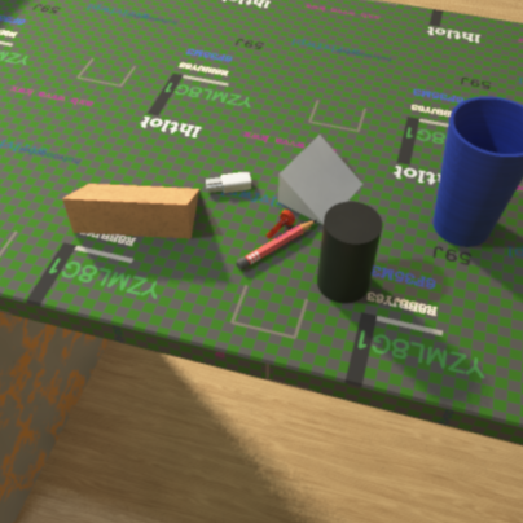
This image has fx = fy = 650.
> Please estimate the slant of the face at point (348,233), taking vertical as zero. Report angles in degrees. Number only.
90
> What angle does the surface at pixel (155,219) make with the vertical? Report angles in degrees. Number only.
0
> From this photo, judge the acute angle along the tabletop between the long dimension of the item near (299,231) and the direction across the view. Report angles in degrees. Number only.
38
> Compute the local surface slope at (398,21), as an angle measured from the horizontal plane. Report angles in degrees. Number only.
0
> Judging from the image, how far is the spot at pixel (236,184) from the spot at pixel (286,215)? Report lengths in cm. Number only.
6.3
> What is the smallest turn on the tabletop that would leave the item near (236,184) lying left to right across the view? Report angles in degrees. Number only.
11
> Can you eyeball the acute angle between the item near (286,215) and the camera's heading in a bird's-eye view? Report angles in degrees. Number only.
37
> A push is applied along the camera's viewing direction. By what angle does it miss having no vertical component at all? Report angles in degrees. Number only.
50
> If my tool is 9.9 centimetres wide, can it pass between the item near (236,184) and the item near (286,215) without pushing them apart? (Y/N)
N
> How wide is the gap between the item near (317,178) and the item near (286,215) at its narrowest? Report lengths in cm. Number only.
1.5
